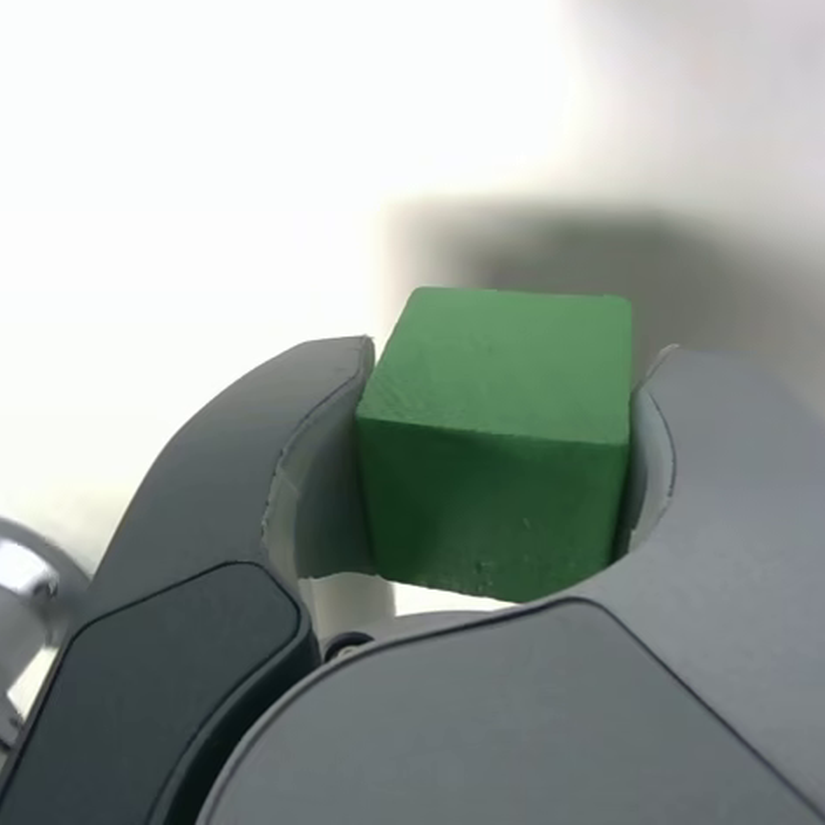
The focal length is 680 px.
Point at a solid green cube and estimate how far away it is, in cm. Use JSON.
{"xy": [494, 443], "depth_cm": 9.6}
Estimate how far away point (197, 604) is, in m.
0.07
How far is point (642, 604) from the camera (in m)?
0.06
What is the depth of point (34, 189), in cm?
23.8
